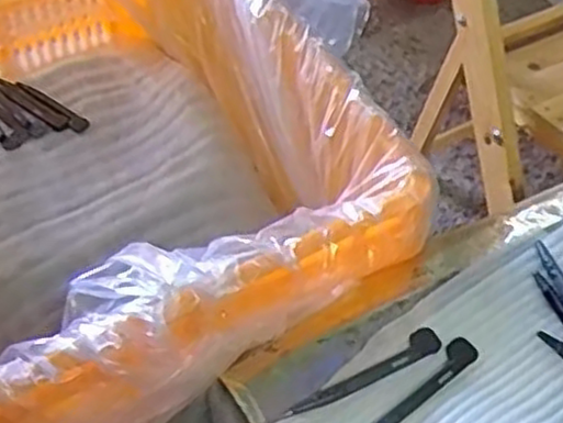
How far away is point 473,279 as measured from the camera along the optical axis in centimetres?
48.4

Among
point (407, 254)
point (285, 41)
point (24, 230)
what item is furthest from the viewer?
point (24, 230)

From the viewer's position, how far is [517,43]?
1.07 metres

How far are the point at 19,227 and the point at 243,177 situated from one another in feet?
0.64

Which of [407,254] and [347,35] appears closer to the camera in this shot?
[407,254]

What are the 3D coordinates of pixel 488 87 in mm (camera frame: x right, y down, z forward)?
(251, -147, 974)

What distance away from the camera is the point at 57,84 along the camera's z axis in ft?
2.58

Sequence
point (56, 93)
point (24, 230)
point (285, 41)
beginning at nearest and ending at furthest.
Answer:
point (285, 41), point (24, 230), point (56, 93)

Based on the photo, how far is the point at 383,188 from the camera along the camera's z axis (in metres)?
0.51

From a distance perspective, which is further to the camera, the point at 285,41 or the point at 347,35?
the point at 347,35

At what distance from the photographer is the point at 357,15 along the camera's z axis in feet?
2.77

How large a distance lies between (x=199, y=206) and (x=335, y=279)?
0.698 feet

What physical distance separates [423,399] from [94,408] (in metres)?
0.18

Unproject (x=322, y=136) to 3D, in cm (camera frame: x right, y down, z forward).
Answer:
(2.8, -5.0, 54.9)

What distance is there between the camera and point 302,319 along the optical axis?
18.86 inches

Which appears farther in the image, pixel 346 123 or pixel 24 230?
pixel 24 230

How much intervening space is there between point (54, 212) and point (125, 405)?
0.959 feet

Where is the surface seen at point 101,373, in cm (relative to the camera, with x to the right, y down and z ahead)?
(-9.6, 8.6, 41.4)

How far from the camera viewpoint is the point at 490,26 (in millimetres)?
939

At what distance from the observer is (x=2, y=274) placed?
0.64 meters

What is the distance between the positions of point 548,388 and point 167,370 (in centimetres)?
21.4

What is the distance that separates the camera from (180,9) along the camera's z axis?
723mm

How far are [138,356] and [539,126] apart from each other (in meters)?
0.70
